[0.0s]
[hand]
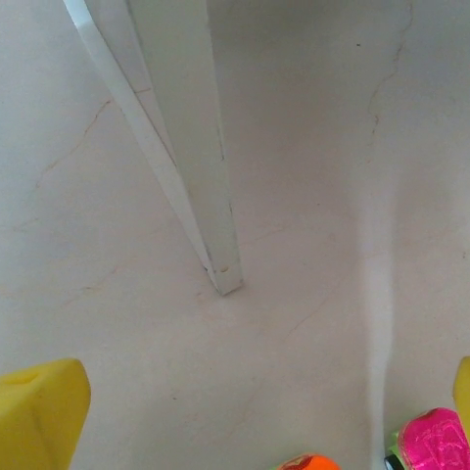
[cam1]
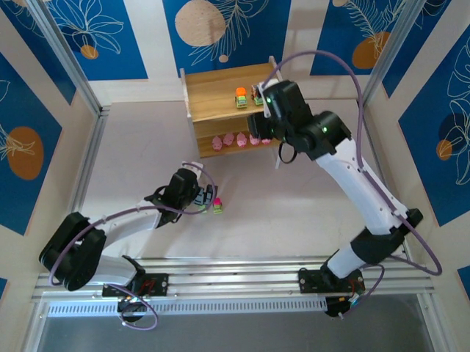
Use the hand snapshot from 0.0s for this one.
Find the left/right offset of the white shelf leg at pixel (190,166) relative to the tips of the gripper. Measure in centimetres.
1.8 cm to the left
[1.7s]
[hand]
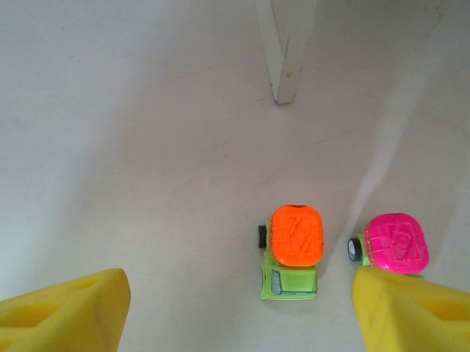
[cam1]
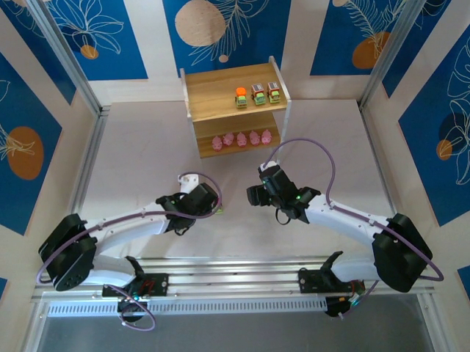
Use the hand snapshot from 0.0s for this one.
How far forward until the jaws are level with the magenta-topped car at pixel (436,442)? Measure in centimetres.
1.7 cm
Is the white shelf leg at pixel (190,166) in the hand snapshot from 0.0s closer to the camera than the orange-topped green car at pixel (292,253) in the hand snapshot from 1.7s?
Yes
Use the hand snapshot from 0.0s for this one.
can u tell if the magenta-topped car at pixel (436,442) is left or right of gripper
Right
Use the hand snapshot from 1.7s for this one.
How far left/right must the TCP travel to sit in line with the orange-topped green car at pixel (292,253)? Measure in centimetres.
2.5 cm to the right
